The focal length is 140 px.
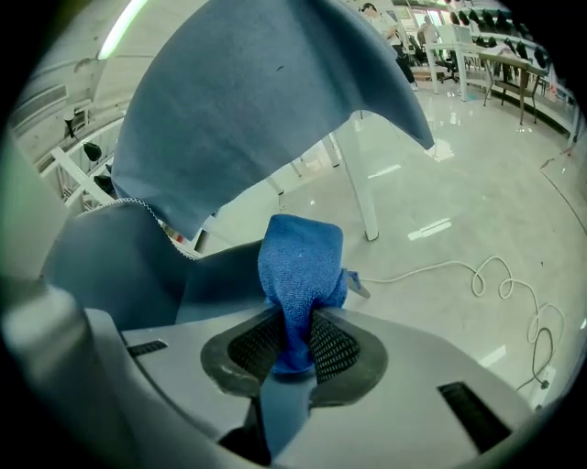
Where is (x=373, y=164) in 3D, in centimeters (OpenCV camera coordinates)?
(52.8, -47.5, 80.2)

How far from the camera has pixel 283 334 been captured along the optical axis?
0.316 feet

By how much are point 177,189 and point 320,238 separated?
15.62 inches

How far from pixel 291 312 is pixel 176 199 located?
425 millimetres

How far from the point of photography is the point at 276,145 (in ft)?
0.826

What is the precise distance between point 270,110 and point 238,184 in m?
0.185

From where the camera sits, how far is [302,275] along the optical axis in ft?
0.326

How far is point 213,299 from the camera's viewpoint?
0.230m

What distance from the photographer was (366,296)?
1.483 feet

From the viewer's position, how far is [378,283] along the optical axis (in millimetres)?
473

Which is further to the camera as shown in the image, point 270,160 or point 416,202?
point 416,202

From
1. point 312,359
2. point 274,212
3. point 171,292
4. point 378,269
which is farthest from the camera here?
point 274,212

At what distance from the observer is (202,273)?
0.975ft

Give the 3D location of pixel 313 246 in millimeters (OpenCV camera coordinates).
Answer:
(15, 10, 113)

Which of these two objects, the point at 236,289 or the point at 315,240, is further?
the point at 236,289

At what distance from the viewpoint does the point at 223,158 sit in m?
0.262

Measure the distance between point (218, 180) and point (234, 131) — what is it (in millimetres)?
131

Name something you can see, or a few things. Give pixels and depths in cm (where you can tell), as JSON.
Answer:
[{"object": "looping white cable", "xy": [423, 269]}, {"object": "cloth", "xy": [299, 266], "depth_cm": 10.4}]
